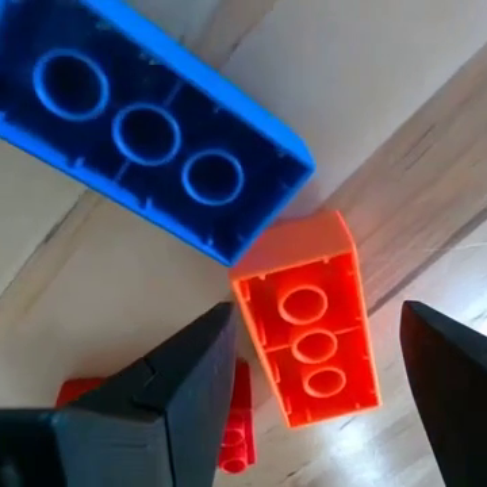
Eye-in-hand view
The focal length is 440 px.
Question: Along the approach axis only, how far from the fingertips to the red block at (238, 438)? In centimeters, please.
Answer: 1.6 cm.

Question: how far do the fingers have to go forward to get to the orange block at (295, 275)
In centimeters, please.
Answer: 0.8 cm.

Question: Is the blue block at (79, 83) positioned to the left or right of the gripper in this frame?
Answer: Left.

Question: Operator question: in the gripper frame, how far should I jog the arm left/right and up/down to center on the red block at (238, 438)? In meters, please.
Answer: 0.025 m left, 0.054 m down.

